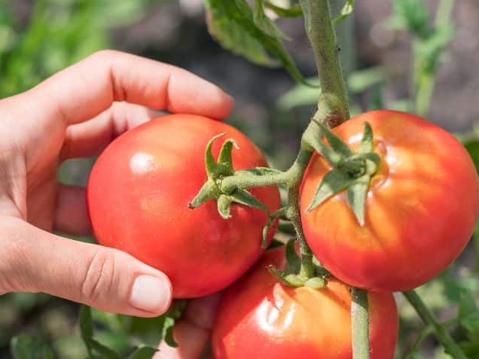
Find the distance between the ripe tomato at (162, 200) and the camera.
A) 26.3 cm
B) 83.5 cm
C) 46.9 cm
C)
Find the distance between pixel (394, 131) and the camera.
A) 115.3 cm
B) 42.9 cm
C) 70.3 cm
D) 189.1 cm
B)
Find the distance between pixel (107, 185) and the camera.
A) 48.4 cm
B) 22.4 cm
A)
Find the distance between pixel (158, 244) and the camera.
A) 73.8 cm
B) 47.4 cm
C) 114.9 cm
B)
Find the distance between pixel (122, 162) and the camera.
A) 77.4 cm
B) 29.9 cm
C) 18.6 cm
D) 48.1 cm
D)
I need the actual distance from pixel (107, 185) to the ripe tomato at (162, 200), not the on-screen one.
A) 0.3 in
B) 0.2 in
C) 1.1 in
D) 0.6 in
C)
